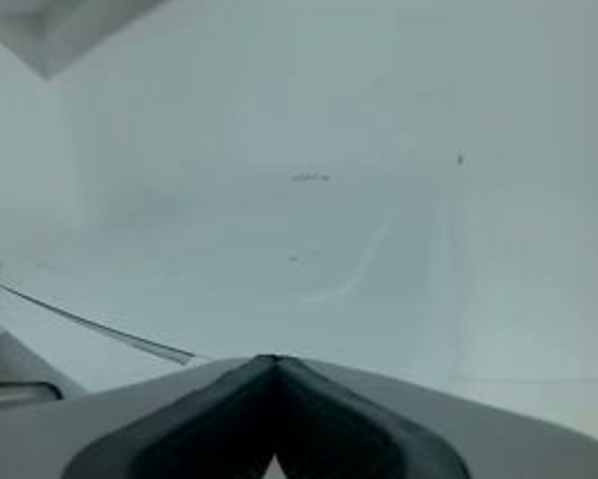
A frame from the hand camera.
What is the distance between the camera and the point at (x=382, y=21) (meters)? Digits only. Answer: 0.307
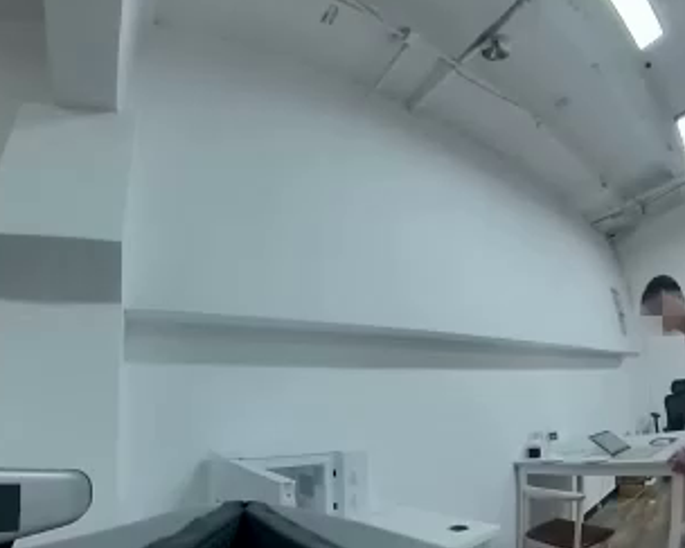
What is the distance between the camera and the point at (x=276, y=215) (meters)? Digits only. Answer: 1.342
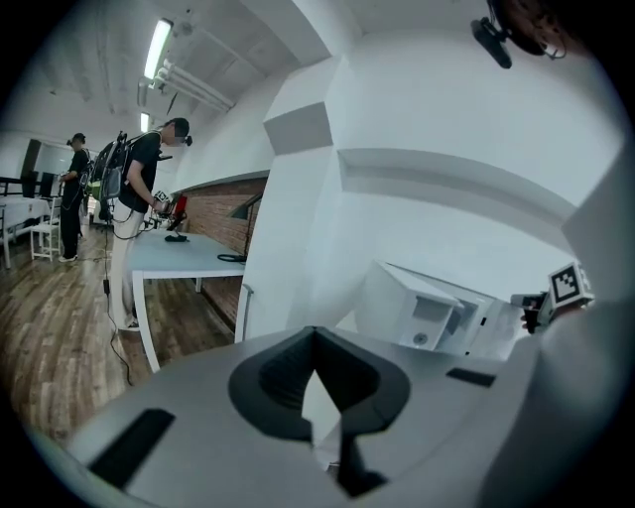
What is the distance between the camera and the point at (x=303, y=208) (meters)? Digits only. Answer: 0.660
